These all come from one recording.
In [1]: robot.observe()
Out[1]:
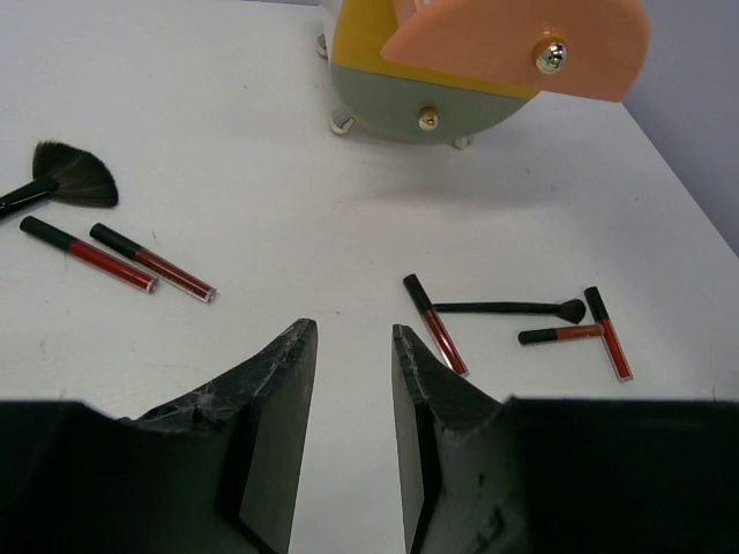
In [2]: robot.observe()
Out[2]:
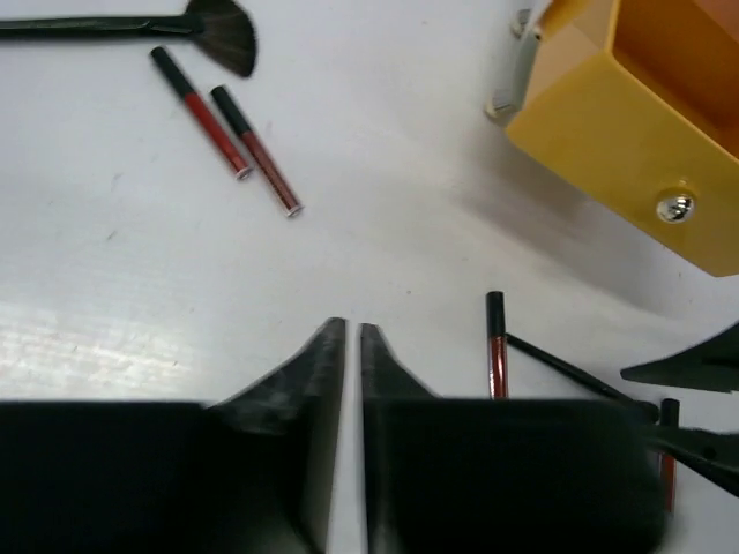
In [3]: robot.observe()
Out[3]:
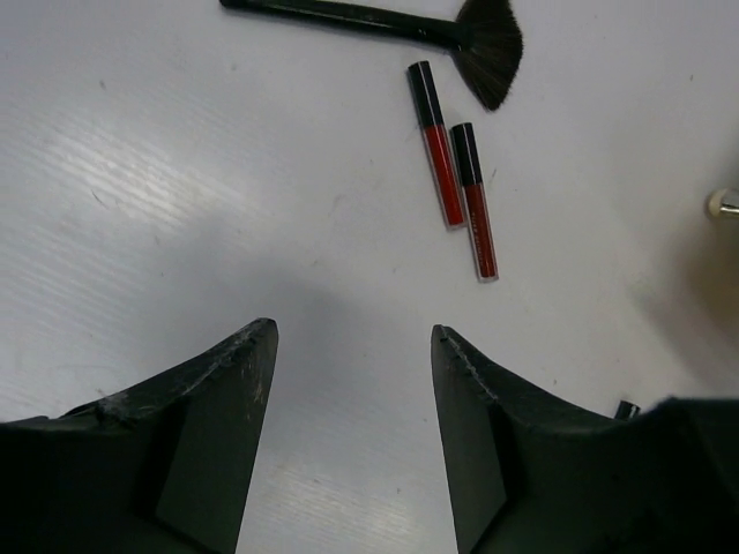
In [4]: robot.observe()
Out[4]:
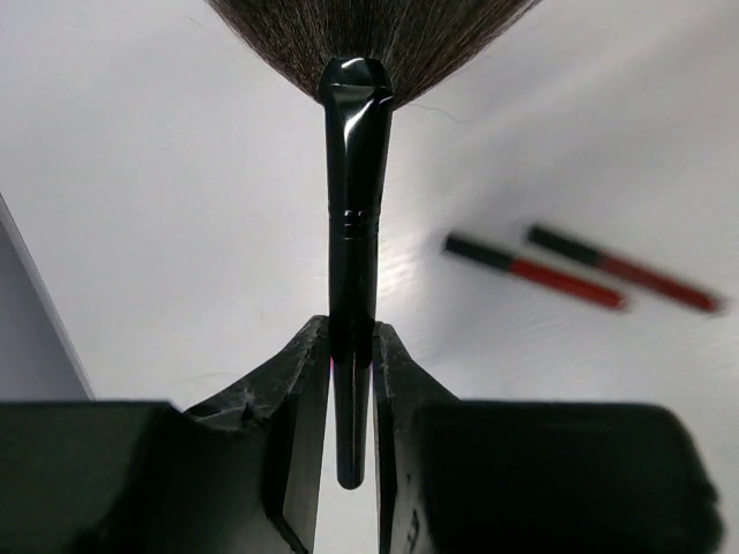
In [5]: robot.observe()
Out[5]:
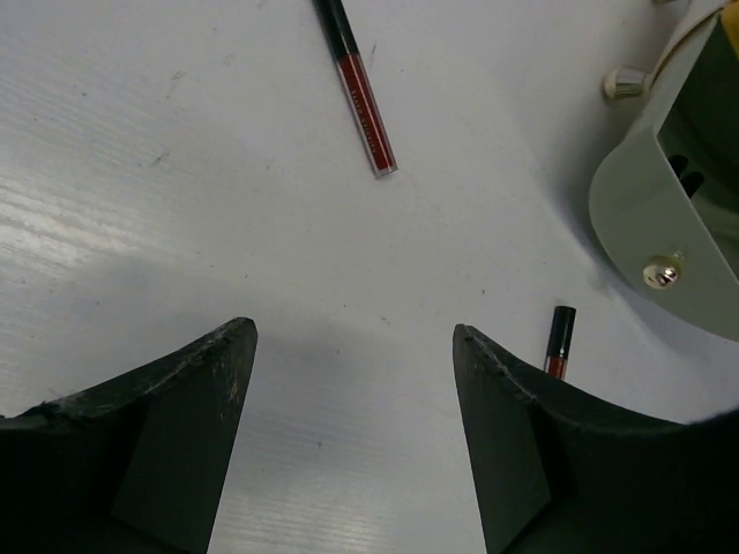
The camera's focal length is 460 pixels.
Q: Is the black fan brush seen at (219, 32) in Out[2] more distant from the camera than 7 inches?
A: yep
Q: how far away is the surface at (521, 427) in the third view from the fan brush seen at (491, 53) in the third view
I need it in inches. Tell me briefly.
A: Estimated: 11.3 inches.
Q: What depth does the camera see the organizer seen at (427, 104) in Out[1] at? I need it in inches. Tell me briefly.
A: 17.7 inches.
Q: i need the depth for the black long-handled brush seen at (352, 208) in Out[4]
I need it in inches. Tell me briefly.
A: About 4.6 inches from the camera.
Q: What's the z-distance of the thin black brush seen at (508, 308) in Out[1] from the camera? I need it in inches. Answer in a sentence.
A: The camera is 17.5 inches from the thin black brush seen at (508, 308) in Out[1].
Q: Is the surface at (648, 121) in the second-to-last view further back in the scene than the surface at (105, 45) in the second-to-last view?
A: nope
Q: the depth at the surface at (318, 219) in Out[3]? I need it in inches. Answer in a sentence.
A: It's 10.5 inches away.
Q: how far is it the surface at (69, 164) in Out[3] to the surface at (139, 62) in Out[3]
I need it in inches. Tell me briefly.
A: roughly 2.4 inches
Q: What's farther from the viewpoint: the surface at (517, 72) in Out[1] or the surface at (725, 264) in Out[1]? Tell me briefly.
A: Looks like the surface at (725, 264) in Out[1].
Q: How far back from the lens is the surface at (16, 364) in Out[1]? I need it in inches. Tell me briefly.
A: About 11.6 inches from the camera.
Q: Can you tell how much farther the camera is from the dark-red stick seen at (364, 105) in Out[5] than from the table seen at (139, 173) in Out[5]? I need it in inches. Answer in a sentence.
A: That's about 1.8 inches.
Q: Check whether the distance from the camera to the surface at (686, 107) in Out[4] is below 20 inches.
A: yep
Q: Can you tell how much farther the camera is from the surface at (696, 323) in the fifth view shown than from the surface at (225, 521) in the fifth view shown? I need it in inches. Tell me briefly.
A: 5.0 inches, approximately.
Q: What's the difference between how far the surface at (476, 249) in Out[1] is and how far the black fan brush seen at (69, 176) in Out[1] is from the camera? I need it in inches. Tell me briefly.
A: by 4.6 inches
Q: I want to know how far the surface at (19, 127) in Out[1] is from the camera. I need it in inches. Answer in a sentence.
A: I'd say 14.7 inches.
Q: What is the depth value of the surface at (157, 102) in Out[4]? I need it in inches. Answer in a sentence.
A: I'd say 12.3 inches.
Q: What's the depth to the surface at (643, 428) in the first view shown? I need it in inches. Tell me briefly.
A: Approximately 1.3 inches.
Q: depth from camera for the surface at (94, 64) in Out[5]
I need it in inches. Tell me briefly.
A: Maybe 7.4 inches.
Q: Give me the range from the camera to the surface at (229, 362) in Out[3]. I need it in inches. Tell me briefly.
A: Looks like 4.1 inches.
